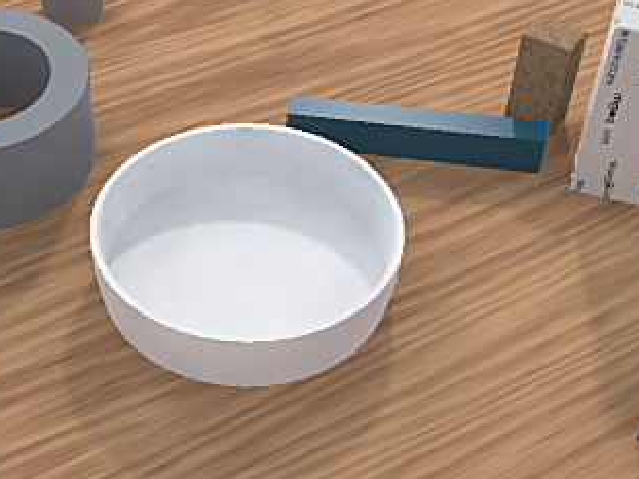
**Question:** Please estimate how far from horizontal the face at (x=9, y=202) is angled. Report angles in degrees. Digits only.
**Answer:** 90

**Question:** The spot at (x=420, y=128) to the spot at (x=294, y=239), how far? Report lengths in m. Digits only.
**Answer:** 0.089

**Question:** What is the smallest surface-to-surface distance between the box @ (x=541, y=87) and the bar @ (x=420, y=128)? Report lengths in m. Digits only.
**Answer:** 0.014

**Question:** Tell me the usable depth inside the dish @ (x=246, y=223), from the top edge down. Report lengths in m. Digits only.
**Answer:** 0.026

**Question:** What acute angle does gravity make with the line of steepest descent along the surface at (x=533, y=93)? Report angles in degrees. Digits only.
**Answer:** 0

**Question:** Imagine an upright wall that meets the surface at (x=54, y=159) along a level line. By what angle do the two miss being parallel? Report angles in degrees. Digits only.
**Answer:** 0

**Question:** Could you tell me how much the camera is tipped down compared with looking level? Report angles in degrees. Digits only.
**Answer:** 44

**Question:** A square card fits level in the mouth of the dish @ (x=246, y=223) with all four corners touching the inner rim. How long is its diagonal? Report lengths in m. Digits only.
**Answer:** 0.129

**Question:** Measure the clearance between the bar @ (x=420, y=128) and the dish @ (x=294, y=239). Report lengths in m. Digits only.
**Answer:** 0.026

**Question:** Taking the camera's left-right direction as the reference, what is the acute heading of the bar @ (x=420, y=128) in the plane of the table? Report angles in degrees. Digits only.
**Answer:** 7

